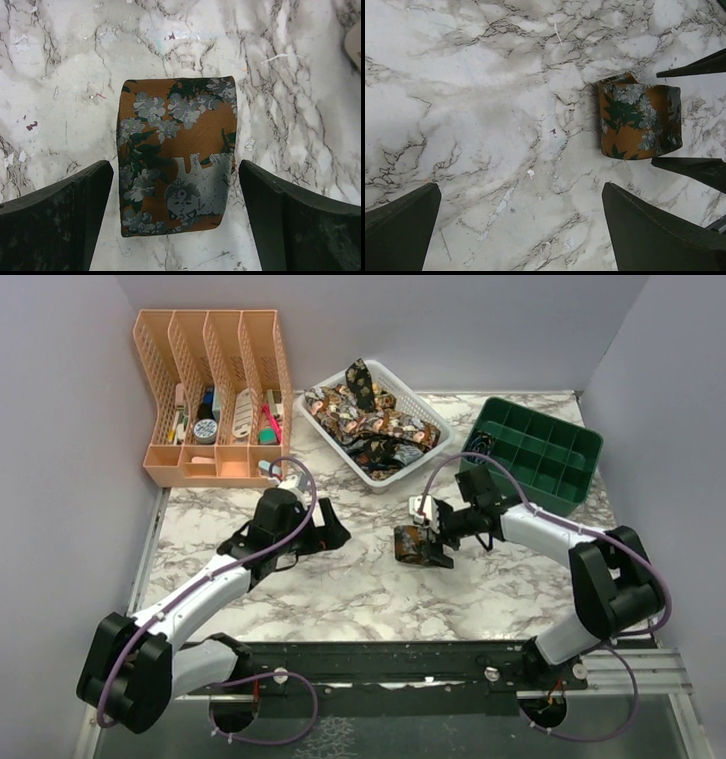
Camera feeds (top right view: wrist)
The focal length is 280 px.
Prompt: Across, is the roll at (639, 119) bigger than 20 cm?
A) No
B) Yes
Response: A

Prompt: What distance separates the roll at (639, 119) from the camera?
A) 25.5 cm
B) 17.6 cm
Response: A

